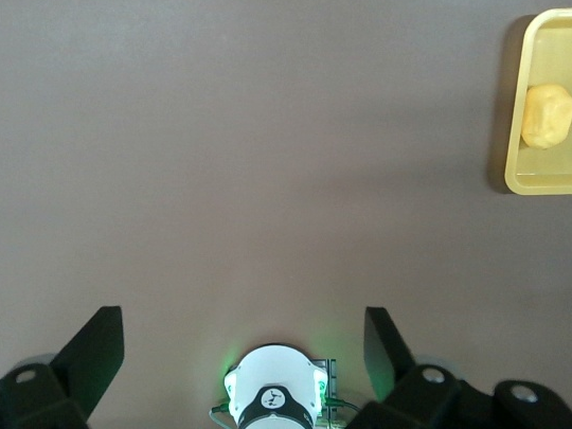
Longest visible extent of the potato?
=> ~0.091 metres
